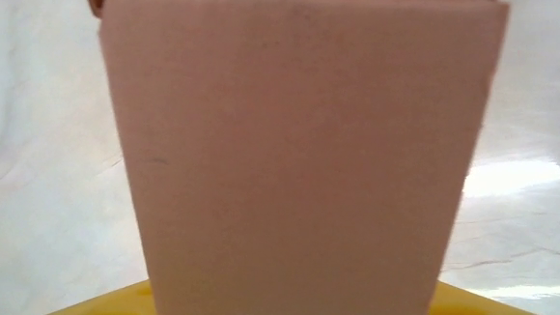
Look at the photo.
Operator: How much up-down offset separates the box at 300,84 from the TCP's approach line in the tool frame?
Robot: up: 5.9 centimeters
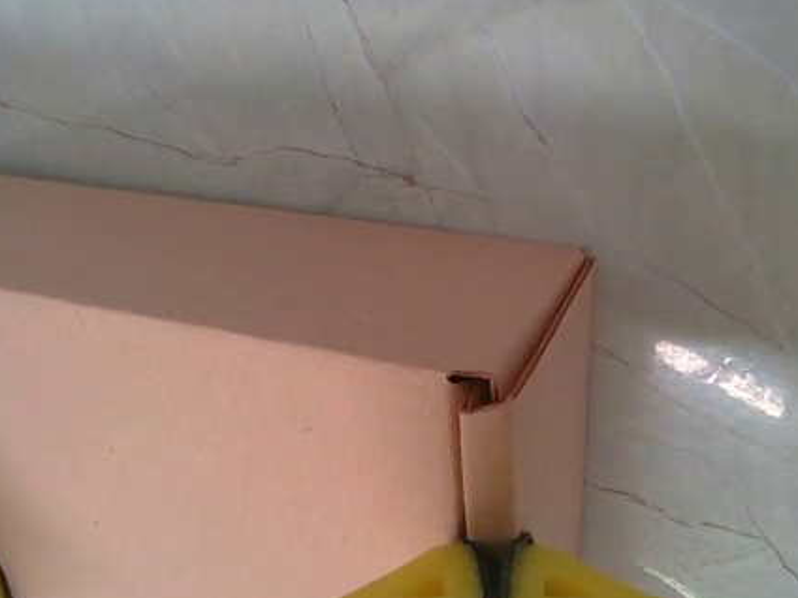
Operator: How much up-down offset separates the paper box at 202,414 from the TCP's approach line in the tool frame?
Robot: up: 1.2 centimeters
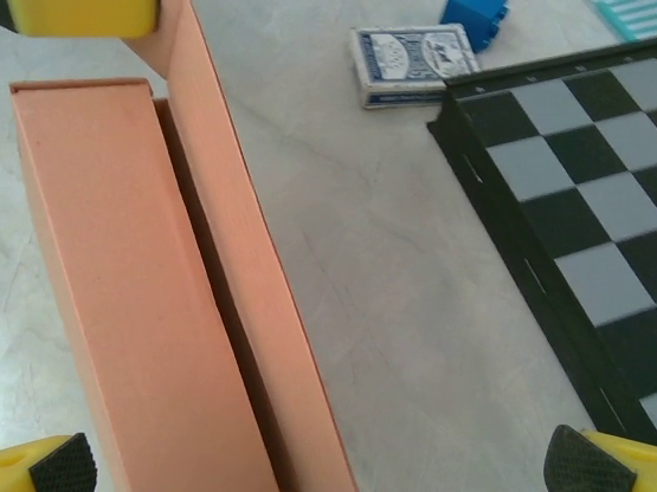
Operator: How much up-down offset separates the chessboard at 571,150 from the TCP's approach line in the tool frame?
Robot: up: 2.2 centimeters
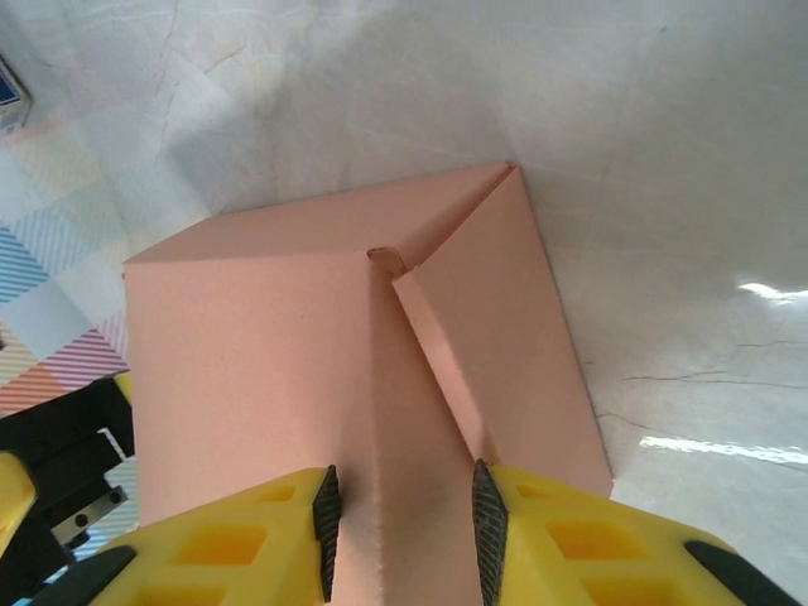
Operator: How much up-down offset separates the paper box at 374,331 from the TCP's approach line in the tool frame?
Robot: up: 3.2 centimeters
